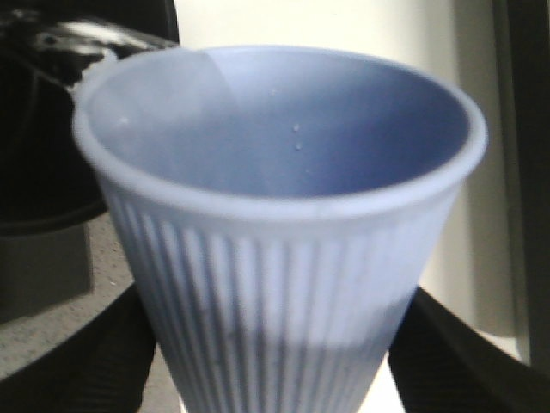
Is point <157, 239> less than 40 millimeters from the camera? no
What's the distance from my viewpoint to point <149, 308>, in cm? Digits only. 9
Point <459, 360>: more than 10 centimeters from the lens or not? no
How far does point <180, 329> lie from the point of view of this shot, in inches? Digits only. 3
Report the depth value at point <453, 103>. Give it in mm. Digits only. 89
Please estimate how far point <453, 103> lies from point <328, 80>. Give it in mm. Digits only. 37
